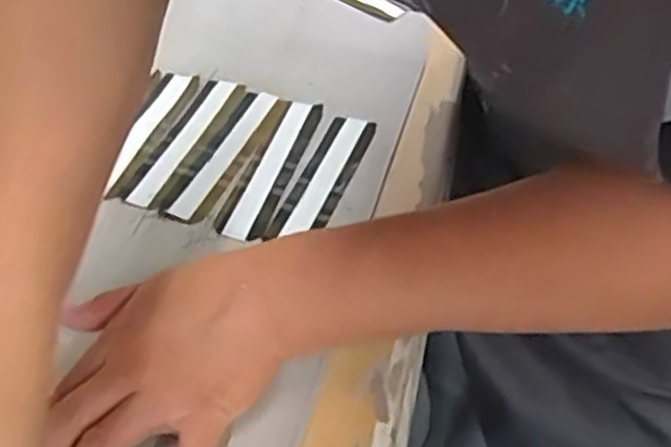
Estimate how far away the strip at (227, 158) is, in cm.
52.3
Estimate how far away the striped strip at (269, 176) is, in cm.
51.4
